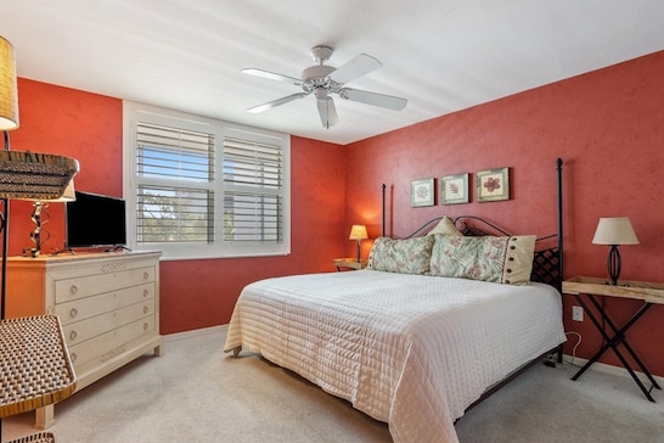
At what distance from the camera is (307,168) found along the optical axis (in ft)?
16.2

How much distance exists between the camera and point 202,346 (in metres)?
3.40

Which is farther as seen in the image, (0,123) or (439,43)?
(439,43)

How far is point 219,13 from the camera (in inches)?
83.3

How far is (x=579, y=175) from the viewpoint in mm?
3149

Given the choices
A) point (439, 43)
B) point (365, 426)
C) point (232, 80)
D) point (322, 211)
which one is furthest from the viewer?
point (322, 211)

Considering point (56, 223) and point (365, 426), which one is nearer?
point (365, 426)

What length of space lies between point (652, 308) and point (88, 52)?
4.67 metres

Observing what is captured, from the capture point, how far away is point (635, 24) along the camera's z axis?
2.42 meters

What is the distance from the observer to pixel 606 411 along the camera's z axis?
90.1 inches

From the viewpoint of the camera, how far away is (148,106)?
11.7 ft

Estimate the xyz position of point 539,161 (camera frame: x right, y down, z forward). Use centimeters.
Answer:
(194, -56, 340)

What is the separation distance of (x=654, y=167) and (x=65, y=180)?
3712 mm

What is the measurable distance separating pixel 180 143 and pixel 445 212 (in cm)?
311

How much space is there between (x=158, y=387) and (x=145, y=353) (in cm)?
68

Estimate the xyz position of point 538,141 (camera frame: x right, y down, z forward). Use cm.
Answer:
(193, -75, 340)

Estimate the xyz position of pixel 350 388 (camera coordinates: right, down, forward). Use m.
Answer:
(0.11, 0.99, 2.02)

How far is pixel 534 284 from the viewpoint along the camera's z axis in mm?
3116

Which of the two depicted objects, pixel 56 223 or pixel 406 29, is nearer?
pixel 406 29

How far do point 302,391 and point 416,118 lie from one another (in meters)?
3.25

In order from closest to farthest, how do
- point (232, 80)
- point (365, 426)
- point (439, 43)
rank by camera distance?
1. point (365, 426)
2. point (439, 43)
3. point (232, 80)

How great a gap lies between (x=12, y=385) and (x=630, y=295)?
10.8ft

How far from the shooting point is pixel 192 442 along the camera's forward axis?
1847 mm
